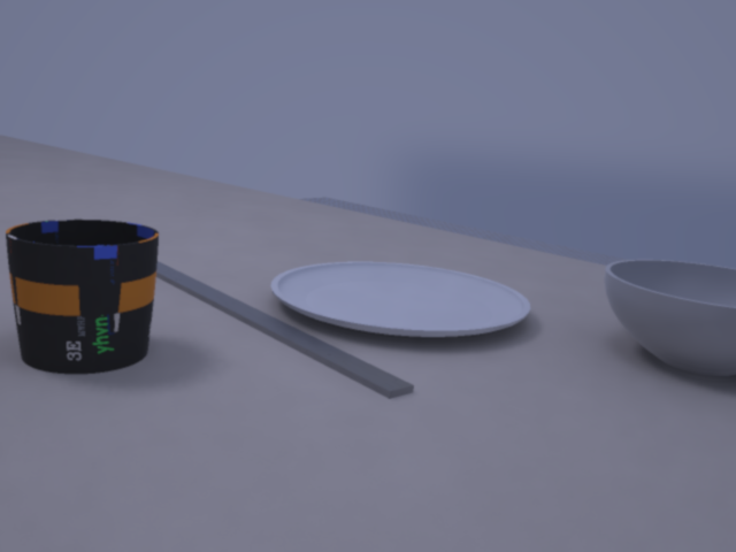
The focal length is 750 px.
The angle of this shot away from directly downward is 77°.
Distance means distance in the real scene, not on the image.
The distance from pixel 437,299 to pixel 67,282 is 230 mm.
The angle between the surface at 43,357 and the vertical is 6°.
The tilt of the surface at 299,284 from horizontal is 20°.
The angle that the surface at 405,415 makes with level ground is 0°.
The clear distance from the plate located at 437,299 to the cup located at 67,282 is 77 mm.
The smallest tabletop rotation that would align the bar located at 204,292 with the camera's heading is 41°.
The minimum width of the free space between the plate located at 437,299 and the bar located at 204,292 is 9 mm.
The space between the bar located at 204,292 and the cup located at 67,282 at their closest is 58 mm.
